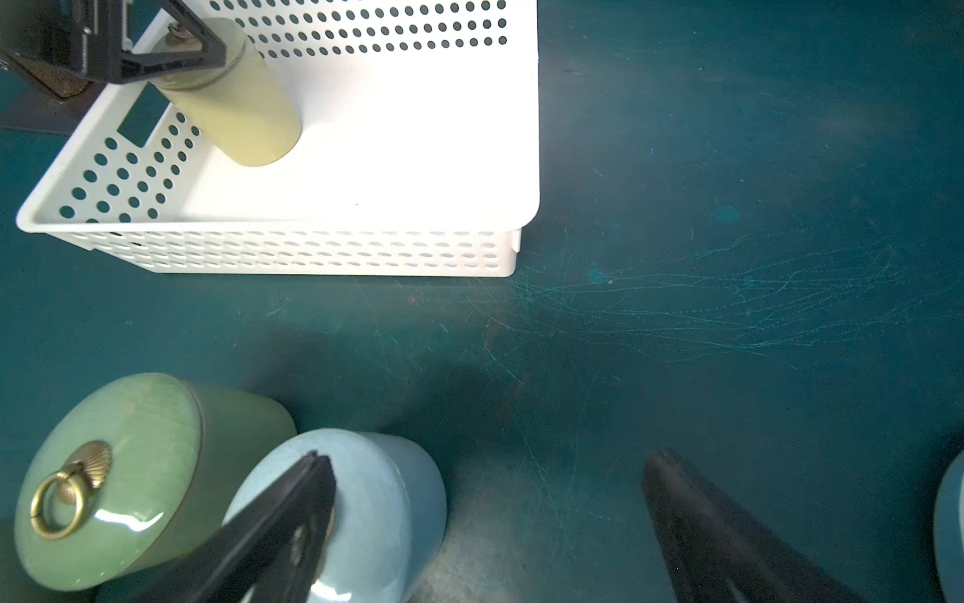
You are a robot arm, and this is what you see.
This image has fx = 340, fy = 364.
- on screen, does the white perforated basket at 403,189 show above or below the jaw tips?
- Above.
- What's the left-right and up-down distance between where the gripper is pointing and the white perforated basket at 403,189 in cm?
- 7.5 cm to the left, 2.5 cm up.
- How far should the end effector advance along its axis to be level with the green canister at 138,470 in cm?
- Approximately 3.6 cm.
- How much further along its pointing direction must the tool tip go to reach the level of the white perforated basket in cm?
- Approximately 25.5 cm.
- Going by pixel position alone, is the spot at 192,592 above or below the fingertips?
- Below.
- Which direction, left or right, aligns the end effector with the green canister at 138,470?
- Left.
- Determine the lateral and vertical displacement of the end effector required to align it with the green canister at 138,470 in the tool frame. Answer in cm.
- 15.2 cm to the left, 4.5 cm down.
